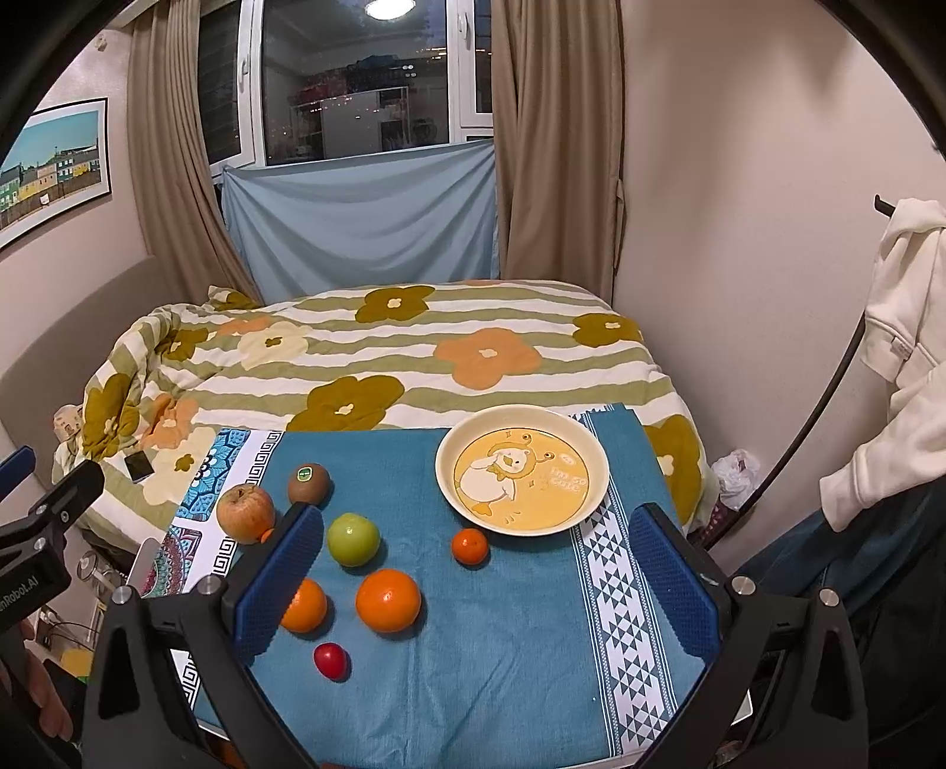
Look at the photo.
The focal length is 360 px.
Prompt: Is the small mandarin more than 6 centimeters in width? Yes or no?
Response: No

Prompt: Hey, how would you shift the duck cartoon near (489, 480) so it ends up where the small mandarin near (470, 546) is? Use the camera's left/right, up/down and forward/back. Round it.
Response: Left by 2 centimeters, down by 5 centimeters, back by 9 centimeters

